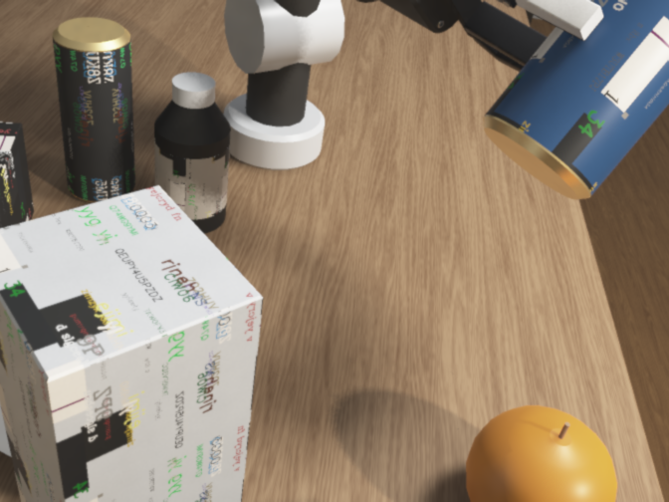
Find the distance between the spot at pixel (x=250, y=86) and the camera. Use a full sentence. The picture puts the spot at pixel (x=250, y=86) at a depth of 63.5 cm.
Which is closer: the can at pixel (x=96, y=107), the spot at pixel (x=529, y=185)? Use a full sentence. Looking at the can at pixel (x=96, y=107) and the spot at pixel (x=529, y=185), what sits nearer the lens is the can at pixel (x=96, y=107).
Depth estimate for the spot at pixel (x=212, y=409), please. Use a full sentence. From the lens, the spot at pixel (x=212, y=409) is about 25.4 cm away.
